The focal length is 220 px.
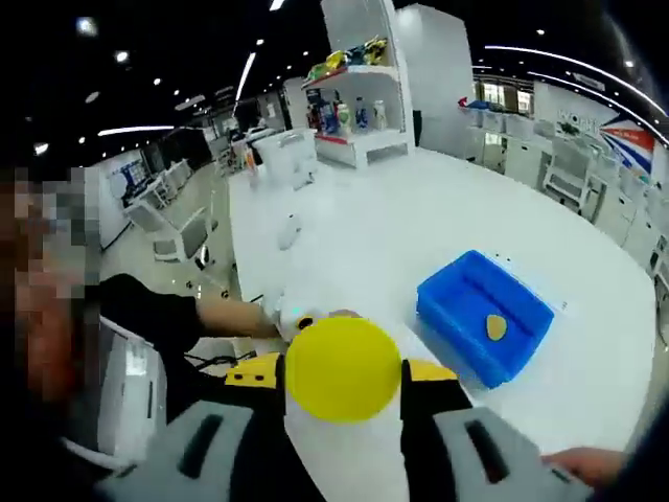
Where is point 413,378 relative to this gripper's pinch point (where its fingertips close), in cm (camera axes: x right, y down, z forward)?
(1.9, 0.1, -4.4)

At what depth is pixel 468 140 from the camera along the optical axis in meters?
2.214

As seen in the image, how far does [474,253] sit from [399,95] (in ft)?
3.263

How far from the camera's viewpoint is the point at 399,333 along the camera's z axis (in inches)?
15.00

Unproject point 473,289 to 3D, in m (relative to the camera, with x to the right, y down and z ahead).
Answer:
(0.275, 0.080, 0.417)

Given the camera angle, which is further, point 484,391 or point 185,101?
point 185,101

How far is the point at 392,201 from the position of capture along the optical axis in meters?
0.752

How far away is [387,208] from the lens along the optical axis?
2.364 feet

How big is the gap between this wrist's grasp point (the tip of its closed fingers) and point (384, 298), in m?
0.331

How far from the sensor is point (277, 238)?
2.242ft

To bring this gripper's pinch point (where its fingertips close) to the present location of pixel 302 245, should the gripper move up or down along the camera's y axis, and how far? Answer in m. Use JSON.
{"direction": "up", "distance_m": 0.075}

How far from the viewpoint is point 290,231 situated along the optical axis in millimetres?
659

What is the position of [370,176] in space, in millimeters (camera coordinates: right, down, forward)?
(112, -347, 962)

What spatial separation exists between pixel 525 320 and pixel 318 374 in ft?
1.394

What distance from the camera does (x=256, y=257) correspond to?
2.049ft

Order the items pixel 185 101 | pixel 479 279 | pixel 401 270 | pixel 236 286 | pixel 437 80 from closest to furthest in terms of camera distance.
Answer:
pixel 479 279 → pixel 401 270 → pixel 236 286 → pixel 437 80 → pixel 185 101

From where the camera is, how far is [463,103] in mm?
1953

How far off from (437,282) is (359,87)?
128.6 centimetres

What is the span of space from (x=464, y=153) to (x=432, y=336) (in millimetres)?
2868

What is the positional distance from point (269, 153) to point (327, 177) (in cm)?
31.8

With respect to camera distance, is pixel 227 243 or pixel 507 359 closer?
pixel 507 359

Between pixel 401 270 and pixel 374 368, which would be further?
pixel 401 270

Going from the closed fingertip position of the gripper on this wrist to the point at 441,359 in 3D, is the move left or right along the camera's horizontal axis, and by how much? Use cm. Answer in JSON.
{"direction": "right", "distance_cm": 15.4}

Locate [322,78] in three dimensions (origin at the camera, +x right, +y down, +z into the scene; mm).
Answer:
(-133, -975, 953)

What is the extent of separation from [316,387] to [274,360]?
0.089 feet

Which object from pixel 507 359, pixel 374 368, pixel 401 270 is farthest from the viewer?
pixel 401 270

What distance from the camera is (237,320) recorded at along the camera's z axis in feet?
1.279
